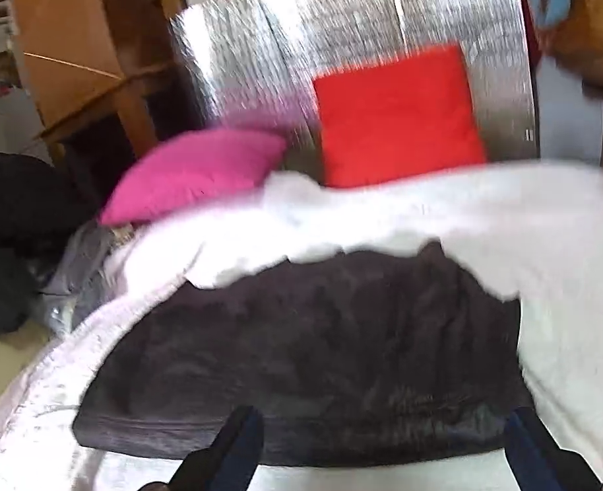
Is the point at (254, 326) further away from the camera than the point at (389, 152)? Nope
Is the point at (108, 412) further away from the camera than the point at (460, 472)? Yep
Is the point at (373, 414) further away from the camera than the point at (192, 98)? Nope
What distance is the point at (357, 88) from the camera at? 1019 millimeters
I want to know how far the point at (192, 98) is from the point at (373, 414). 1146 millimeters
How far is the point at (357, 88) away from the point at (108, 412)? 934 millimeters
